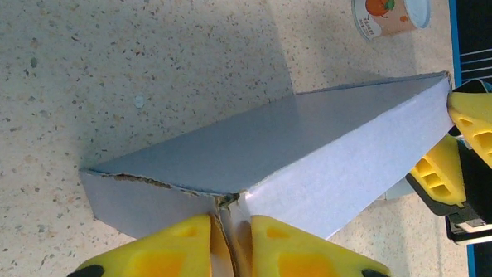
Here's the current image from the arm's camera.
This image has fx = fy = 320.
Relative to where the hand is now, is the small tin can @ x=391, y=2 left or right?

right

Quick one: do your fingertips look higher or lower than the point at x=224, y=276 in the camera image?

higher

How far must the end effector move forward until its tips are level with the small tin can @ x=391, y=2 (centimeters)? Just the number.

31.6

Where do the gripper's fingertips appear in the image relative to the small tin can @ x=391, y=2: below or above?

below

